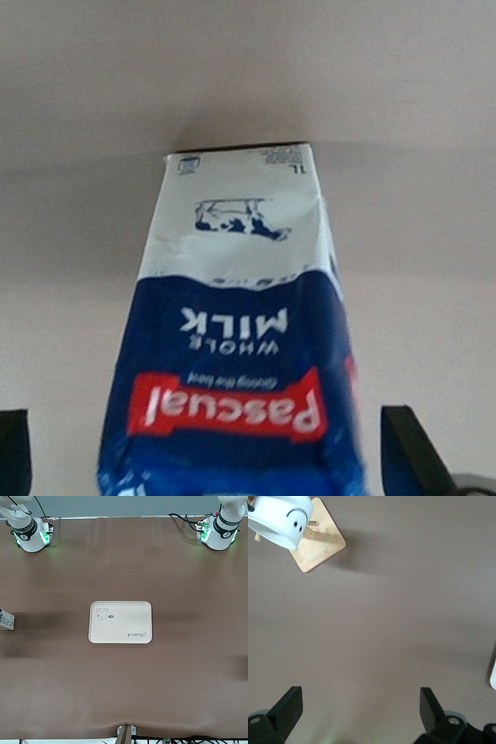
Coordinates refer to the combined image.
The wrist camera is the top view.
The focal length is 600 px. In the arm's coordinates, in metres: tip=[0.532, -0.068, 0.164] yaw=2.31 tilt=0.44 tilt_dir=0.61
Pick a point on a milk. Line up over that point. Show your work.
Milk: pixel (238, 338)
Spot straight below the gripper: (224, 262)
Gap right in the image ~ 0.008 m
Gap up in the image ~ -0.005 m
Image right, in the arm's axes = (cos(yaw), sin(yaw)) = (cos(2.31), sin(2.31)) = (-0.674, 0.739)
Image up, in the arm's axes = (-sin(yaw), cos(yaw)) = (-0.739, -0.674)
Move = gap right * image right + gap up * image up = 0.008 * (-0.674, 0.739) + (-0.005) * (-0.739, -0.674) = (-0.002, 0.009) m
New position = tip + move = (0.532, -0.068) + (-0.002, 0.009) = (0.530, -0.059) m
Length of the move = sqrt((-0.002)**2 + 0.009**2) = 0.009 m
Lined up before moving (within 0.02 m)? 0.009 < 0.02, so yes
